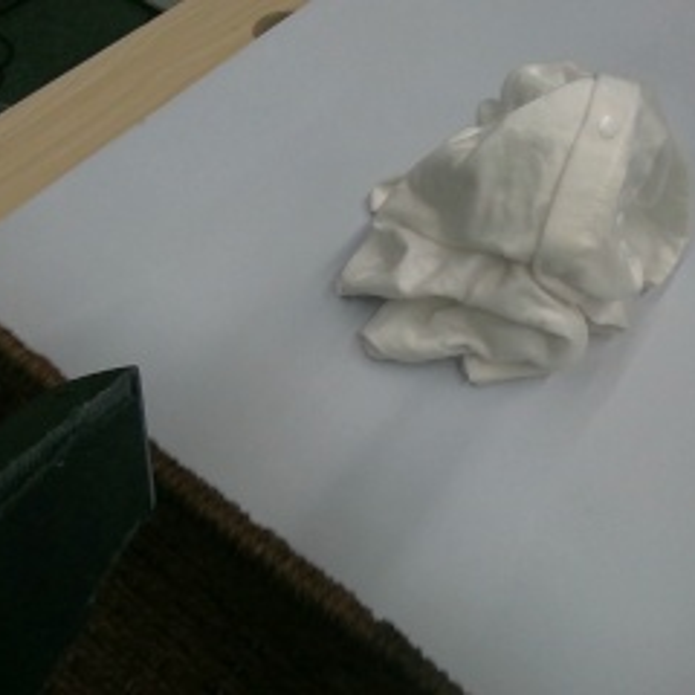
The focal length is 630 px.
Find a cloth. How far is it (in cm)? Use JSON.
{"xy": [531, 218], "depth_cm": 24.8}
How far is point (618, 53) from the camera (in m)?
0.458
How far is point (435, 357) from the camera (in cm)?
29.9
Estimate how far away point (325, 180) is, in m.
0.384
